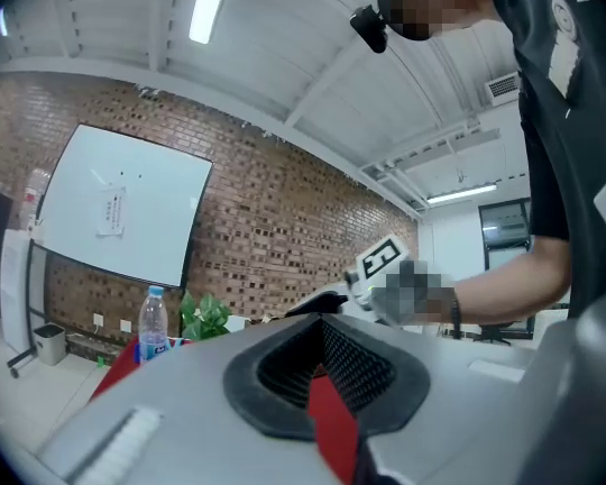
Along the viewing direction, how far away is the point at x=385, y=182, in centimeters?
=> Around 290.8 cm.
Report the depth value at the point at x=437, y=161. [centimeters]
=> Around 188.6 cm.
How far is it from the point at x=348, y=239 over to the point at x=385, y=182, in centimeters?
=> Around 164.4 cm.
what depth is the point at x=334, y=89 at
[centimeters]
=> Around 142.8 cm.
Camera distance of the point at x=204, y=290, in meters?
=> Around 1.303 m.
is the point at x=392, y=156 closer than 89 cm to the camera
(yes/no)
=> No.
